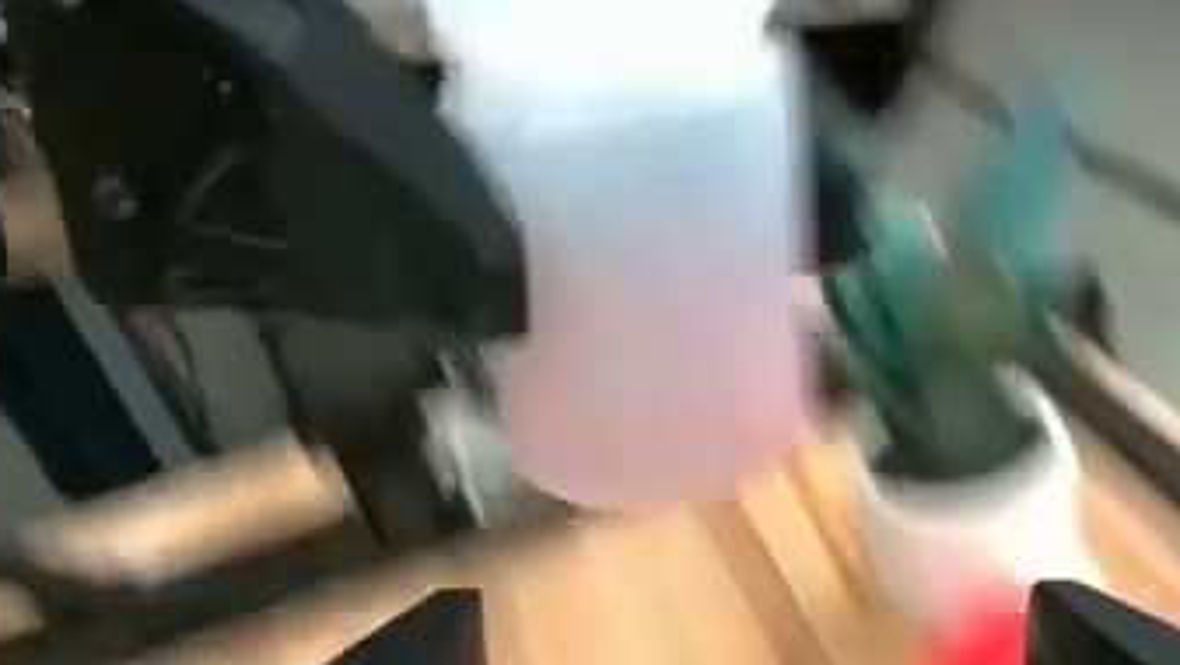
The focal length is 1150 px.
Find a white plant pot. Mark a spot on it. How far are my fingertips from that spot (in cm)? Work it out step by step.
Where the fingertips would meet: at (785, 650), depth ≈ 10.9 cm
White plant pot: at (971, 540), depth ≈ 48.9 cm
Ahead = object depth - fingertip depth = 48.9 - 10.9 = 38.0 cm
Right of the fingertips ≈ 11.7 cm
Down from the fingertips ≈ 1.8 cm
Total distance = √(ahead² + right² + down²) = √(38.0² + 11.7² + 1.8²) = 39.8 cm
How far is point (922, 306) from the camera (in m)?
0.43
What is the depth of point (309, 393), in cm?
58.7
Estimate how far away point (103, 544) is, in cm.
77.0
